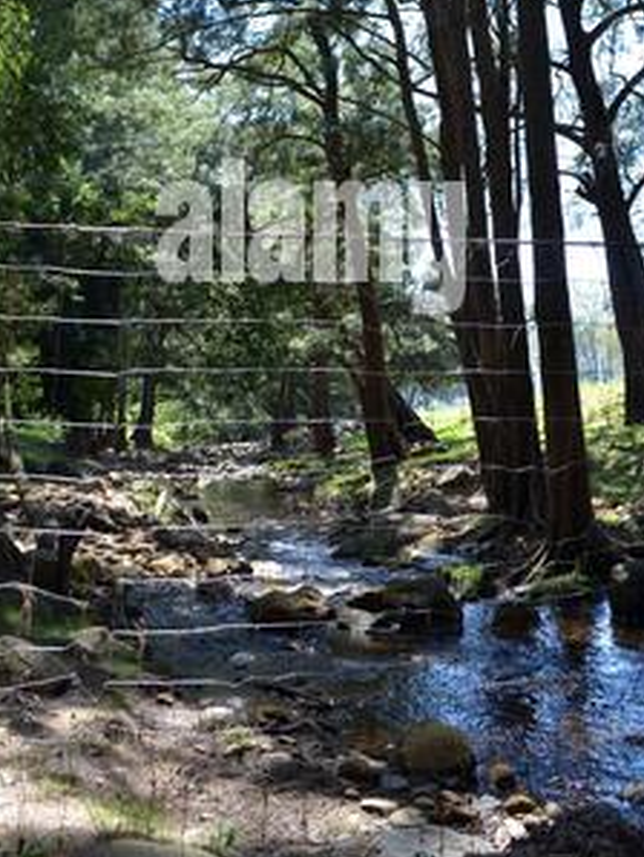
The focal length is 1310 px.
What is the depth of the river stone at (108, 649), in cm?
679.7
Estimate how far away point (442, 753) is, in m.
5.277
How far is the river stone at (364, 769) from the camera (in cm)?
513.3
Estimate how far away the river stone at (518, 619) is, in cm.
844.1
